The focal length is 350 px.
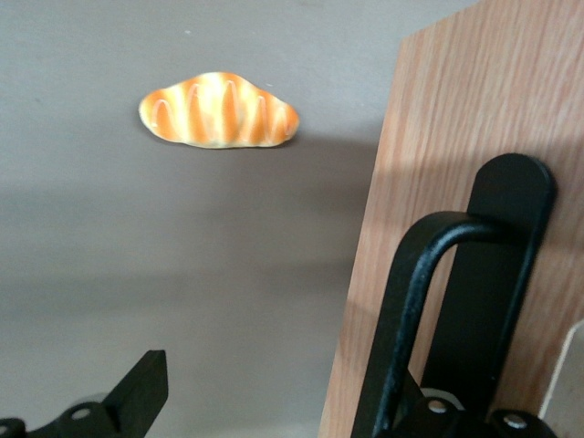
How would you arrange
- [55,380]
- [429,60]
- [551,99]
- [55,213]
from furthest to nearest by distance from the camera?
[55,380], [55,213], [429,60], [551,99]

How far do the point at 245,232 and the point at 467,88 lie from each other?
253 mm

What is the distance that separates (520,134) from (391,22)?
0.920 feet

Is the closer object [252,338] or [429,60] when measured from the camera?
[429,60]

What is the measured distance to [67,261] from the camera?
322 millimetres

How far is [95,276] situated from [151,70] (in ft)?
0.64

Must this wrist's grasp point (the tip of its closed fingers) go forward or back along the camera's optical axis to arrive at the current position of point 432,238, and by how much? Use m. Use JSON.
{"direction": "back", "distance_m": 0.057}

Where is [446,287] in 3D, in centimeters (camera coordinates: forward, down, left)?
(14.0, 2.5, -6.0)

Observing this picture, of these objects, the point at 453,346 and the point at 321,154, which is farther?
the point at 321,154

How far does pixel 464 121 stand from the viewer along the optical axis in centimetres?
14.6

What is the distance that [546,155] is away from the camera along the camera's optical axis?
114 mm

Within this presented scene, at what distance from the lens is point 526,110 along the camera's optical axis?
0.400 feet

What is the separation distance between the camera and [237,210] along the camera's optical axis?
352mm

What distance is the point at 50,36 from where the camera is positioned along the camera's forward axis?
279mm

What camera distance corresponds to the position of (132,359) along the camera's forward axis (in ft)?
1.18

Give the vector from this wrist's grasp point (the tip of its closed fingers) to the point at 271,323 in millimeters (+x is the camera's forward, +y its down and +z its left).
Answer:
(229, 57, 14)

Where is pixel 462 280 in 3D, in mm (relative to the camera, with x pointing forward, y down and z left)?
(132, 21, -63)

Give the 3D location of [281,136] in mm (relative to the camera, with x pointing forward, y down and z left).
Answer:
(322, -80, 12)

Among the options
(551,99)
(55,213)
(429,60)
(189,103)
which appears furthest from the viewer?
(55,213)

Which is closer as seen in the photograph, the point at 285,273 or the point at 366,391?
the point at 366,391

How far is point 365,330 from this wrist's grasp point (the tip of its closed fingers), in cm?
5.7

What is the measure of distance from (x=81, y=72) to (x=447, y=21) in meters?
0.28

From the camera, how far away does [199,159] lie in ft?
1.08

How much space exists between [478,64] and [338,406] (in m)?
0.19

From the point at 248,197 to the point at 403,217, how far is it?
205 mm

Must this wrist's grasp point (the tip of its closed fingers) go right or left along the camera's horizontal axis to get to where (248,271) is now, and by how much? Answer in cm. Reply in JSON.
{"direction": "left", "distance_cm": 3.6}

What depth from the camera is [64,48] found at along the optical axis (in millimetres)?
283
